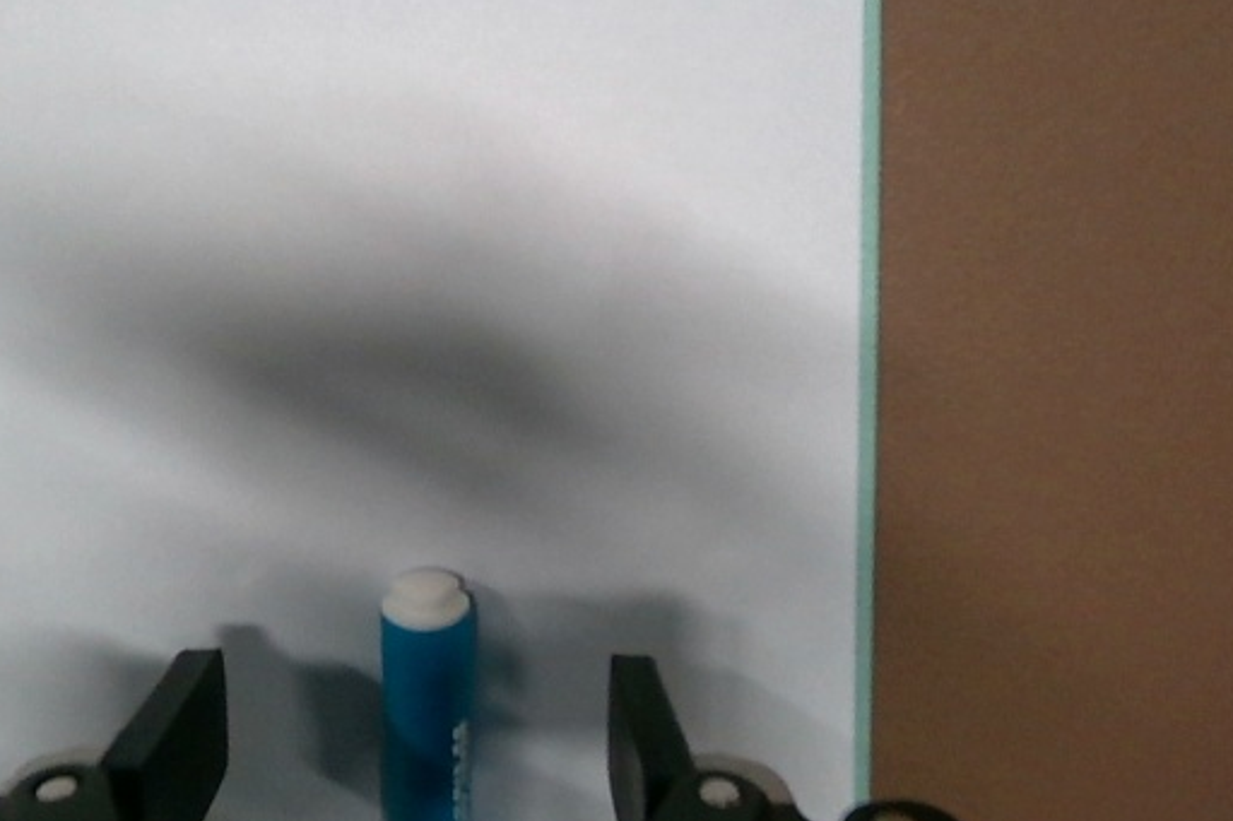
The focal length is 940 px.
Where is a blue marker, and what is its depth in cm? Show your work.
Position in the image: (427, 757)
Opposite edges: (381, 751), (468, 751)
Span in the image = 468 − 381 = 87 px
Actual span ≈ 1.5 cm
Depth = focal length × actual span / span in the image = 940 × 1.5 / 87 = 16.2 cm
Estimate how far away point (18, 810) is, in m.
0.109
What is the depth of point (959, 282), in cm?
16.4
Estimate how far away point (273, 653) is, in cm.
16.9
